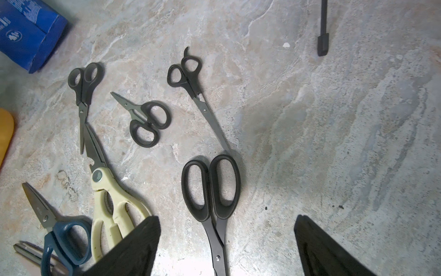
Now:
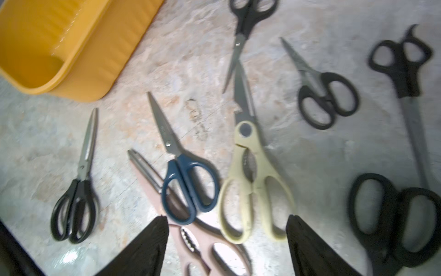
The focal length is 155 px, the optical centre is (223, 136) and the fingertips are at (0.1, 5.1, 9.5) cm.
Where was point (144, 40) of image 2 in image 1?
[14, 140]
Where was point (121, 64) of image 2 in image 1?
out of view
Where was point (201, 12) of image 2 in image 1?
[54, 98]
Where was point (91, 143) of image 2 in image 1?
out of view
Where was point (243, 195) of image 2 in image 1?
[106, 230]
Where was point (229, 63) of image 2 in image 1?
[80, 129]
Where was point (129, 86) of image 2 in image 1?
[8, 186]
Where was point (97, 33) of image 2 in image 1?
out of view
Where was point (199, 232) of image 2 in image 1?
out of view
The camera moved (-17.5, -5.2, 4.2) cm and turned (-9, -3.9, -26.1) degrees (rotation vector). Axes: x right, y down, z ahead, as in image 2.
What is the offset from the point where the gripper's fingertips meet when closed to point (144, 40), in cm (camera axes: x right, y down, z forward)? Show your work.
Same point in image 1: (14, 140)
Lens distortion: small
With the camera's turn undone = (14, 140) rotated by (9, 3.9, 26.1) degrees = (55, 29)
Disparity in x = 55 - 144 = -89 px
Pixels from centre = 55 - 223 = -168 px
Depth = (focal length × move right - pixels from centre × move ahead) / disparity = (155 × (-17.5) - (-168) × 4.2) / (-89) = (-2712.5 - (-705.6)) / (-89) = -2006.9 / (-89) = 22.5 cm
Right of the camera ≈ -11.5 cm
Down from the camera ≈ -13.0 cm
From the fingertips = (right, down, depth) - fingertips = (-11.5, -13.0, 22.5) - (0.1, 5.1, 9.5) = (-11.6, -18.1, 13.0) cm
Would the fingertips close on that exact spot? no
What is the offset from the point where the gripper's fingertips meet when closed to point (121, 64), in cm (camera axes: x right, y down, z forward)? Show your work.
Same point in image 1: out of view, so can't triangulate
Depth by eye ≈ 21.5 cm
Right of the camera ≈ -14.2 cm
Down from the camera ≈ -9.3 cm
From the fingertips = (right, down, depth) - fingertips = (-14.2, -9.3, 21.5) - (0.1, 5.1, 9.5) = (-14.3, -14.4, 12.0) cm
Would the fingertips close on that exact spot? no
